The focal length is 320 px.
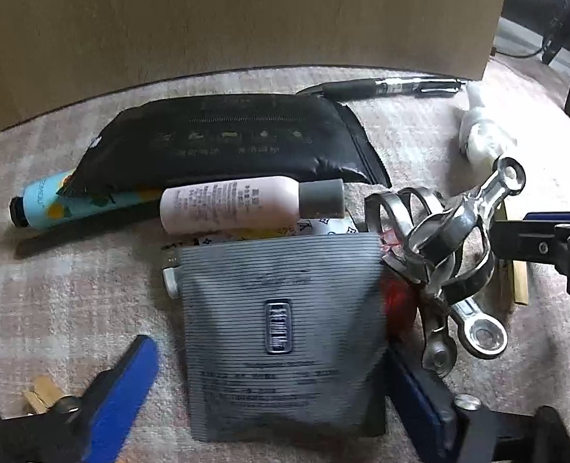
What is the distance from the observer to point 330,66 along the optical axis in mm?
191

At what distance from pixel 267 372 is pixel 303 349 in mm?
13

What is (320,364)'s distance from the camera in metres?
0.094

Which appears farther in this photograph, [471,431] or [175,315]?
[175,315]

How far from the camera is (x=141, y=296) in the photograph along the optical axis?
0.111m

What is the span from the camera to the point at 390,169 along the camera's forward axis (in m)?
0.147

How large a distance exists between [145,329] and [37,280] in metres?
0.061

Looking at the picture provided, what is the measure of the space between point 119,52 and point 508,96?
0.290 meters

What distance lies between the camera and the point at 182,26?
14.4 centimetres

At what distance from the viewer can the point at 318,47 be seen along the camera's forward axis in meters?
0.177

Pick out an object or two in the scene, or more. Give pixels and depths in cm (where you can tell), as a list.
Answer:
- grey cap (323, 199): 10.9 cm
- black cap (18, 212)
- black padded foil bag (232, 139): 12.8 cm
- grey striped flat pouch (278, 334): 9.6 cm

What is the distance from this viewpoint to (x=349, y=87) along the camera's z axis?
0.561 feet

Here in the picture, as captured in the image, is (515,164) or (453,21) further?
(453,21)

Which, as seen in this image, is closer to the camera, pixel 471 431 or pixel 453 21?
pixel 471 431

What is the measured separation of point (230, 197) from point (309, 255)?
3.4 centimetres

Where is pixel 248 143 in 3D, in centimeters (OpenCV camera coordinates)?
(-1.5, -3.6, 12.7)

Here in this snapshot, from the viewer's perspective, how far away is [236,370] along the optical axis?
9.4 centimetres

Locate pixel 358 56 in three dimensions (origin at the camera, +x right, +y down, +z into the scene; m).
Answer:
(0.050, -0.118, 0.187)
